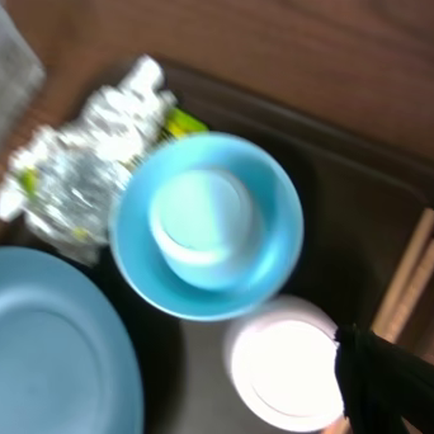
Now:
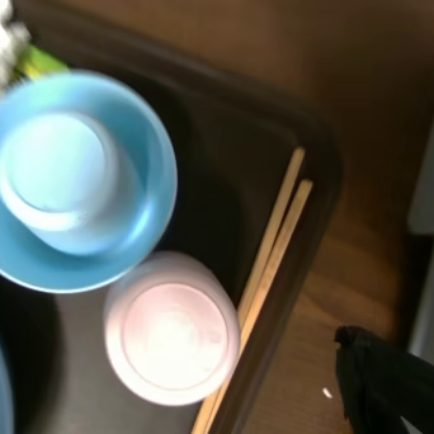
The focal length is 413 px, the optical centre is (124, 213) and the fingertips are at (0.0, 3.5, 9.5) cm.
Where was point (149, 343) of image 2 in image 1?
[270, 372]
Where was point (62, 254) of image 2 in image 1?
[193, 287]
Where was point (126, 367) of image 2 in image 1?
[249, 391]
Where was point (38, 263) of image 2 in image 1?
[172, 292]
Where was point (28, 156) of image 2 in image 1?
[176, 202]
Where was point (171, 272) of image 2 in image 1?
[294, 312]
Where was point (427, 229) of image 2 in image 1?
out of view
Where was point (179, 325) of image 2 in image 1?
[300, 360]
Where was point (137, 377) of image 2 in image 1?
[259, 401]
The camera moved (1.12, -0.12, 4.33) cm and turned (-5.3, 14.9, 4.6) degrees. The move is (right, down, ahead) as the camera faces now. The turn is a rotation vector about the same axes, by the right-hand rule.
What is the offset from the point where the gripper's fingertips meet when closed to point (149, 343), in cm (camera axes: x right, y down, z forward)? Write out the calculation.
Match in image 1: (270, 372)
Lens distortion: small
Corrected for the turn = (270, 372) rotated by (5.3, -14.9, -4.6) degrees = (164, 315)
Shift in y = 315 - 343 = -28 px
Pixels from centre = 315 - 213 = 102 px
Depth = (focal length * move down - pixels from centre * move ahead) / shift = (413 * (-0.12) - 102 * 4.33) / (-28) = (-49.56 - 441.66) / (-28) = -491.22 / (-28) = 17.5 cm
Right of the camera = (x - centre x) * depth / focal length = (149 - 124) * 17.5 / 413 = 1.1 cm
Down from the camera = (y - centre y) * depth / focal length = (343 - 213) * 17.5 / 413 = 5.5 cm
Offset = (right, down, depth) - fingertips = (1.1, 5.5, 17.5) - (0.0, 3.5, 9.5) = (1.1, 2.0, 8.0) cm
Between the fingers? no
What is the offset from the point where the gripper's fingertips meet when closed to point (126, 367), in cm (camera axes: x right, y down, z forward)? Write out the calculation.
Match in image 1: (249, 391)
Lens distortion: small
Corrected for the turn = (249, 391) rotated by (5.3, -14.9, -4.6) degrees = (147, 335)
Shift in y = 335 - 367 = -32 px
Pixels from centre = 335 - 213 = 122 px
Depth = (focal length * move down - pixels from centre * move ahead) / shift = (413 * (-0.12) - 122 * 4.33) / (-32) = (-49.56 - 528.26) / (-32) = -577.82 / (-32) = 18.1 cm
Right of the camera = (x - centre x) * depth / focal length = (126 - 124) * 18.1 / 413 = 0.1 cm
Down from the camera = (y - centre y) * depth / focal length = (367 - 213) * 18.1 / 413 = 6.7 cm
Offset = (right, down, depth) - fingertips = (0.1, 6.7, 18.1) - (0.0, 3.5, 9.5) = (0.1, 3.2, 8.6) cm
Between the fingers? no
